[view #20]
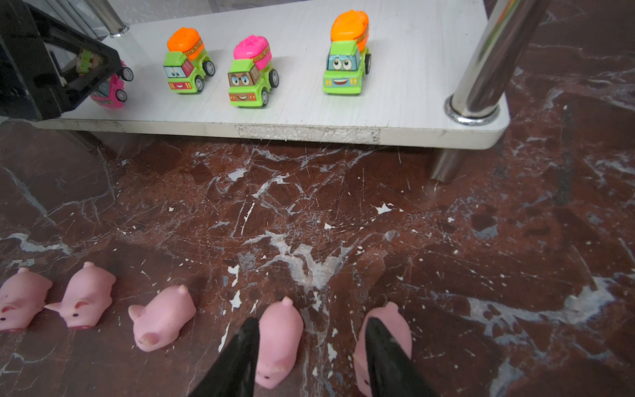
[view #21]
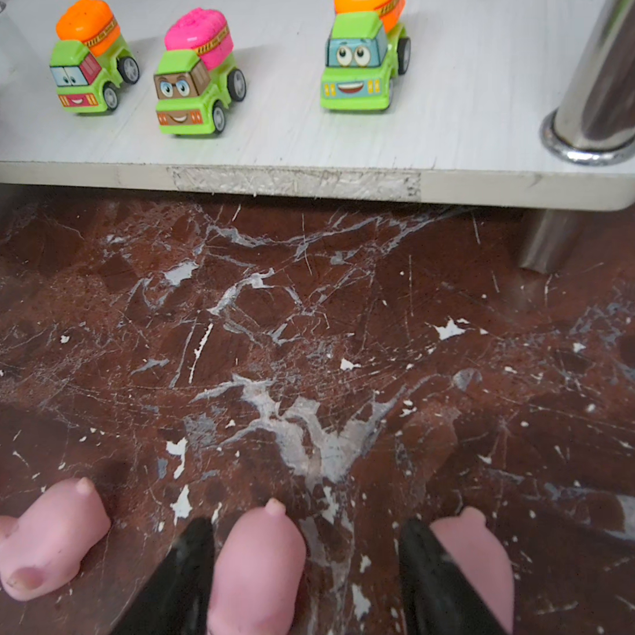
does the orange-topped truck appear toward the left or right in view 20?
left

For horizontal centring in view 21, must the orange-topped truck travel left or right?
right

